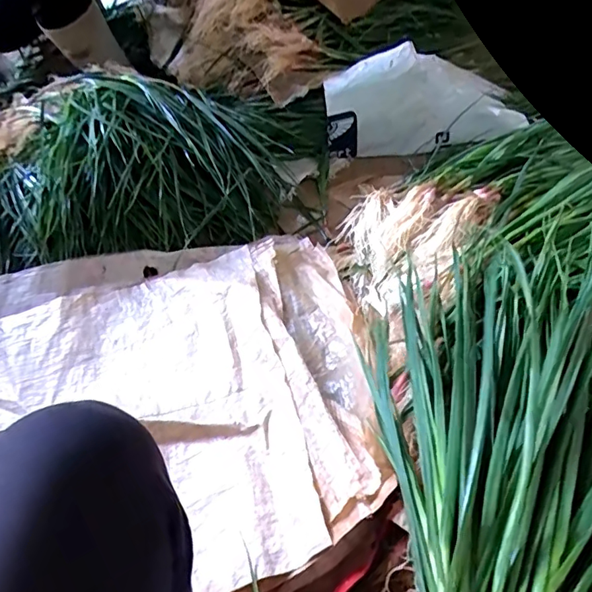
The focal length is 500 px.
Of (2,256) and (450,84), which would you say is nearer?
(2,256)

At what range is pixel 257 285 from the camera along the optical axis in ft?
2.72

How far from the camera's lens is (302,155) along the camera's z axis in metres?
1.22

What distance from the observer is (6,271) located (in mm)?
952

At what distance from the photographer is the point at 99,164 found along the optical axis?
36.09 inches

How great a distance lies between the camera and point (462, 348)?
19.45 inches

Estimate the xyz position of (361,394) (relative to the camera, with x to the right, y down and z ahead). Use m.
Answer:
(0.083, 0.124, 0.634)

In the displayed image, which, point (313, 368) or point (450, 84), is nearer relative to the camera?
point (313, 368)

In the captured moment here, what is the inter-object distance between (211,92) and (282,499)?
1020 millimetres

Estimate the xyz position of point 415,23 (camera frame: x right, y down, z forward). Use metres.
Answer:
(0.308, -0.700, 1.287)

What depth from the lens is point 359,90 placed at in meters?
1.11

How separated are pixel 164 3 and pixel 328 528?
151.1cm

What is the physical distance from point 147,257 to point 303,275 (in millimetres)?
299

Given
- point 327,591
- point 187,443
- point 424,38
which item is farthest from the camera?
point 424,38

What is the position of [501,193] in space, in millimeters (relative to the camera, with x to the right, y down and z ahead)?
(299, -150, 732)

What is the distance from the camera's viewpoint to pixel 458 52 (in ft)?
4.53

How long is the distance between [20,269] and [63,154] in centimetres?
22.8

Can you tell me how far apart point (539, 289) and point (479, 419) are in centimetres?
18.4

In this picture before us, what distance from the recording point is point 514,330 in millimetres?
508

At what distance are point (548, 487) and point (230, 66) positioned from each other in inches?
46.76

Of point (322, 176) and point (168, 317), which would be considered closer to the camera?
point (168, 317)

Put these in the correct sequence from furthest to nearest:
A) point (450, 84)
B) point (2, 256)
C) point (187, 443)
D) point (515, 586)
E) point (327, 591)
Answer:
point (450, 84) → point (2, 256) → point (187, 443) → point (327, 591) → point (515, 586)

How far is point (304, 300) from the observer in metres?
0.82
